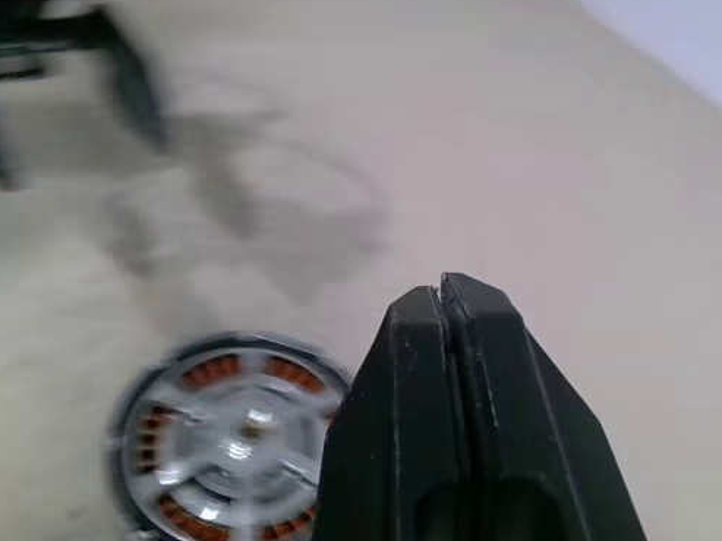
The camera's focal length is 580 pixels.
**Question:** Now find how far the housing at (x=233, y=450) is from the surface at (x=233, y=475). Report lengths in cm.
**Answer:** about 0.9 centimetres

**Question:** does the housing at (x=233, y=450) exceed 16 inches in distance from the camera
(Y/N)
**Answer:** N

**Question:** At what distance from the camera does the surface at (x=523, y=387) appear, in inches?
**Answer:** about 2.6 inches

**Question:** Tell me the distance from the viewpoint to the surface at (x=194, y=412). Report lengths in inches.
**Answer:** about 8.4 inches

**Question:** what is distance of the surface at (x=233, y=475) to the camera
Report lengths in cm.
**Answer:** about 20.2 centimetres

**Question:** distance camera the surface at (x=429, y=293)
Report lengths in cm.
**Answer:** about 8.8 centimetres

